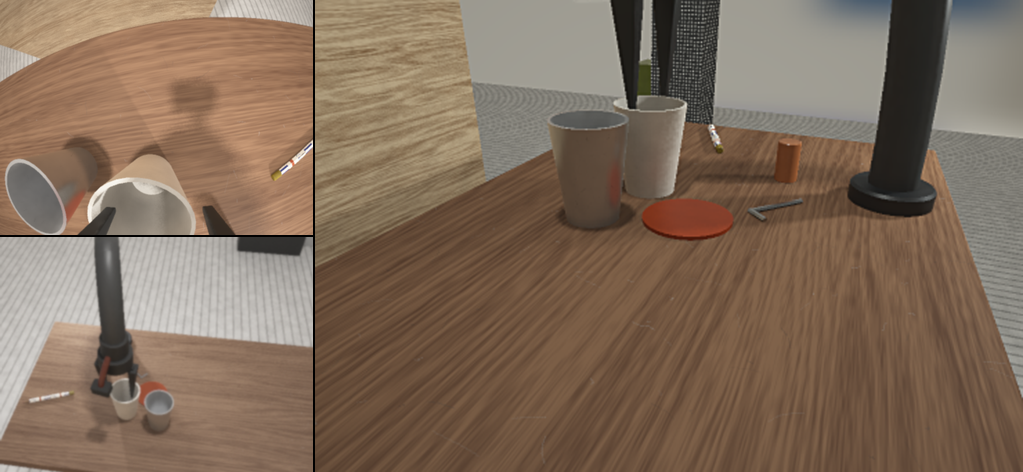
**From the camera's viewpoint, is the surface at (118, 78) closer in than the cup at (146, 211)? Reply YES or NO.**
NO

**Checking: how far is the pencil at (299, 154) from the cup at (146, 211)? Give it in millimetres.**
222 mm

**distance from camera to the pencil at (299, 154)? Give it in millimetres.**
175 mm

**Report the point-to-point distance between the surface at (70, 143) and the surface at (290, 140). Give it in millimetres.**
304 mm

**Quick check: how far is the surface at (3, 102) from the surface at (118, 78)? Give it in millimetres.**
220 mm

